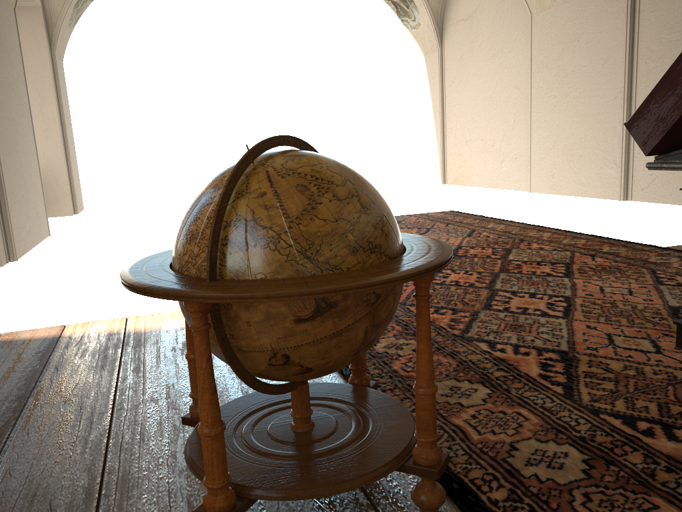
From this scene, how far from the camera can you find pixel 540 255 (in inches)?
271

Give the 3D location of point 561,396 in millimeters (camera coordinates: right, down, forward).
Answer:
(1169, 680, 3126)

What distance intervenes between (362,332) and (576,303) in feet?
10.9

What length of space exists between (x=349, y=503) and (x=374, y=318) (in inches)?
31.4

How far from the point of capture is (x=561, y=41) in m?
13.1

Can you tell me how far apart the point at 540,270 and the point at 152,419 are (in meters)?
4.29

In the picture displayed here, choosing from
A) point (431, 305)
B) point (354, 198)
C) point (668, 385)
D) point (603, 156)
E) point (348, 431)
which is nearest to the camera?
point (354, 198)

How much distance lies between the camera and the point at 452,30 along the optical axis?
17.8 metres

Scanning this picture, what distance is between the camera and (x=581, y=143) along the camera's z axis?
12.9 m

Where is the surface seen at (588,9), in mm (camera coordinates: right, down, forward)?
(5120, -5351, 12220)

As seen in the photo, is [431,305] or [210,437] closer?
[210,437]

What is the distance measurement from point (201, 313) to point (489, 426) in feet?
5.38

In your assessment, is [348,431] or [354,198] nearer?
[354,198]

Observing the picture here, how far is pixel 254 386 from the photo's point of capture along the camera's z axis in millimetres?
2158

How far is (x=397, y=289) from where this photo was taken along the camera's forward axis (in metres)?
2.19

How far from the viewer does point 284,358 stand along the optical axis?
2039 millimetres

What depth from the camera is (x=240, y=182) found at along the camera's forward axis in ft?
6.69

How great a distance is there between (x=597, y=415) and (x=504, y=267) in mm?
3554

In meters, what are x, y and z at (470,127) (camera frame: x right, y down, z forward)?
(3.82, -4.12, 17.40)

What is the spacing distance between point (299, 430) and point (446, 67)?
1767 centimetres

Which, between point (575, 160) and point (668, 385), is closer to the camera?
point (668, 385)

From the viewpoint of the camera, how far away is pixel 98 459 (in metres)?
2.80

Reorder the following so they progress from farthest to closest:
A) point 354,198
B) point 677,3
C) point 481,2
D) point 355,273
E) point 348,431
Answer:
point 481,2
point 677,3
point 348,431
point 354,198
point 355,273
